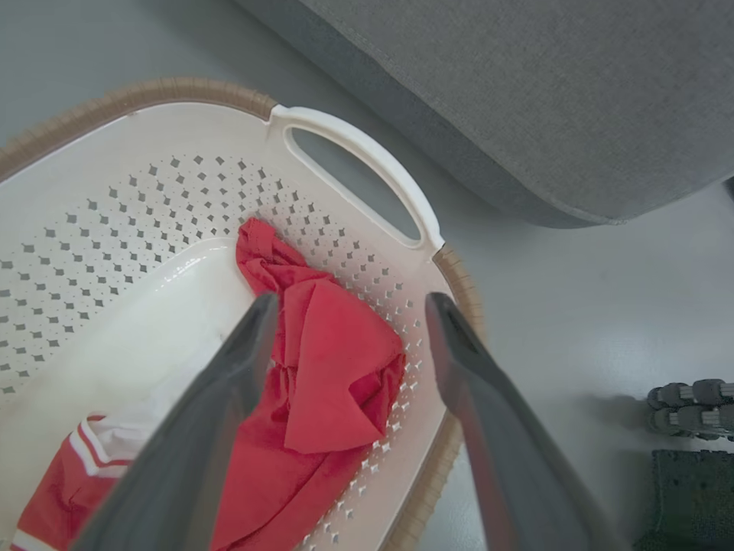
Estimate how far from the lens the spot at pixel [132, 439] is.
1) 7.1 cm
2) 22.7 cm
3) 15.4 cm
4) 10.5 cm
2) 22.7 cm
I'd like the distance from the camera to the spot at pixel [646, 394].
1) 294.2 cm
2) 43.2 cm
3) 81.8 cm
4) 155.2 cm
2) 43.2 cm
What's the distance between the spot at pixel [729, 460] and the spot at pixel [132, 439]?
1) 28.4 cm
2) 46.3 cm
2) 46.3 cm
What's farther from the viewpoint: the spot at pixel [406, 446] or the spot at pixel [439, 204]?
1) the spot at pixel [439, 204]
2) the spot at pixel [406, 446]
1) the spot at pixel [439, 204]
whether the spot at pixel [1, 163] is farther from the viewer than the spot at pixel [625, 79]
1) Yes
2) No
2) No
